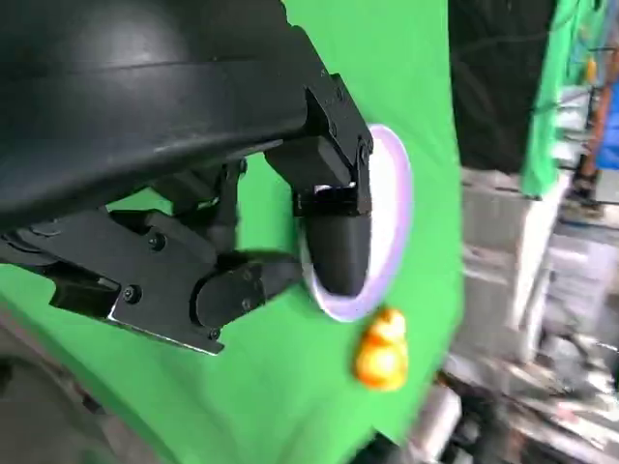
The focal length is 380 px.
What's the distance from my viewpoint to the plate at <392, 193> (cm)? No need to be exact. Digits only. 45
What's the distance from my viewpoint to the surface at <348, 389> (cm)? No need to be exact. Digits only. 48
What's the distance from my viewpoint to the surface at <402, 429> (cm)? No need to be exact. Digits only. 69
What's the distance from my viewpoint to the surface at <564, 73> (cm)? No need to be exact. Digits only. 90
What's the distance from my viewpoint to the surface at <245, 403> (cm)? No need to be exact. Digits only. 32
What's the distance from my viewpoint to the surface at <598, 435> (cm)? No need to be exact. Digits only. 241
